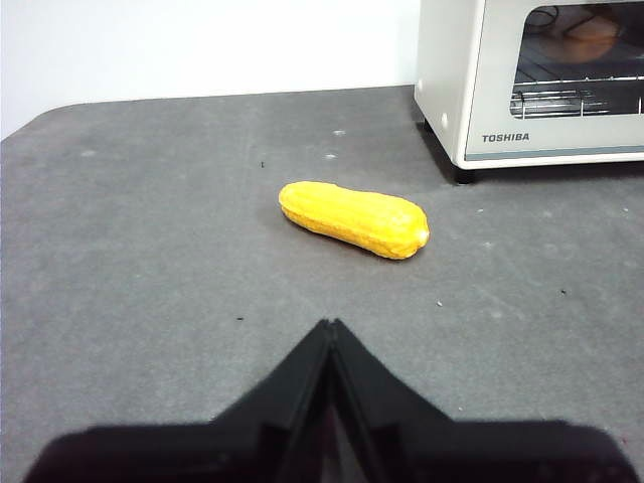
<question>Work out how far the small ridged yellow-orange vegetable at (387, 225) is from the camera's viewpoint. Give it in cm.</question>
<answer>Approximately 33cm</answer>
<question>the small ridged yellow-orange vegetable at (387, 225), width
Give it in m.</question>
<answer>Approximately 0.04m</answer>
